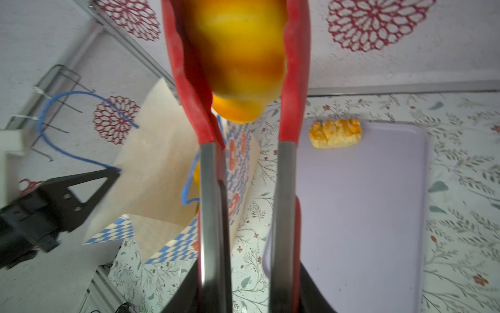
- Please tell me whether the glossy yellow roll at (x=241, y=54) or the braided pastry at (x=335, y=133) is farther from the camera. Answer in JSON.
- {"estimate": "braided pastry"}
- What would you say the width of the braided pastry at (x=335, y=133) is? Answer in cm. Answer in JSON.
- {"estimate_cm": 6.1}
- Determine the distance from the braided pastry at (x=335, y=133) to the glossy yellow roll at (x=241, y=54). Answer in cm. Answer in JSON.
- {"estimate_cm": 36.9}
